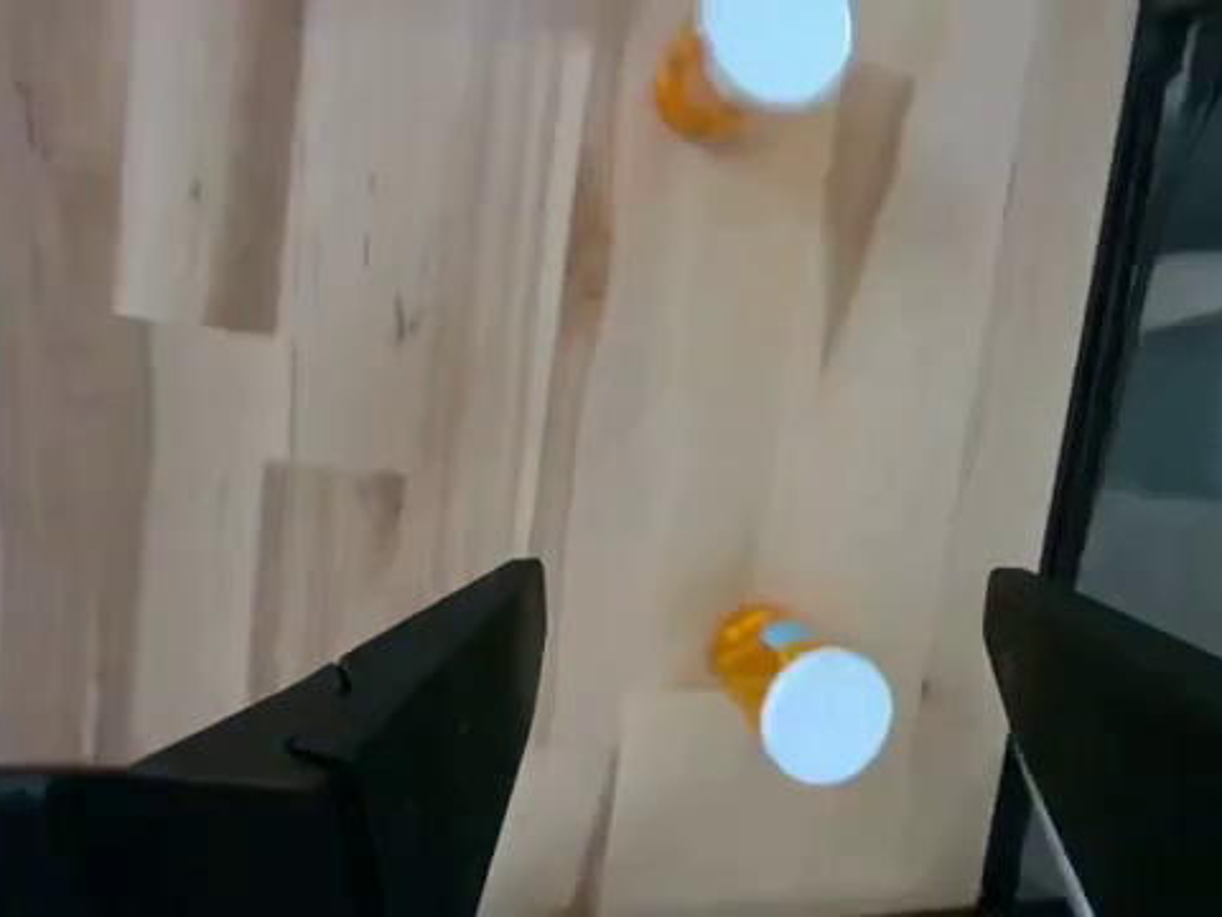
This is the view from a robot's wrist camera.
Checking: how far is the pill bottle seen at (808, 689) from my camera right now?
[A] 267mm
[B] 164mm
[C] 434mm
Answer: [A] 267mm
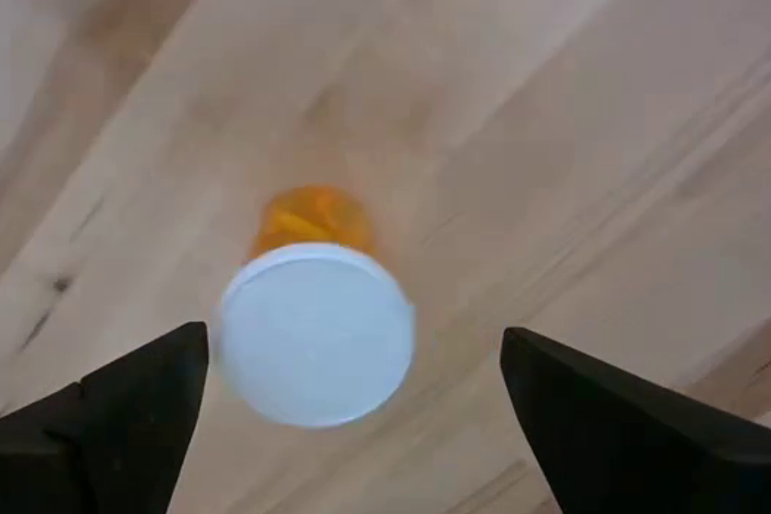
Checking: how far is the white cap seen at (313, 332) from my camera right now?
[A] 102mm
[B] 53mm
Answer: [A] 102mm
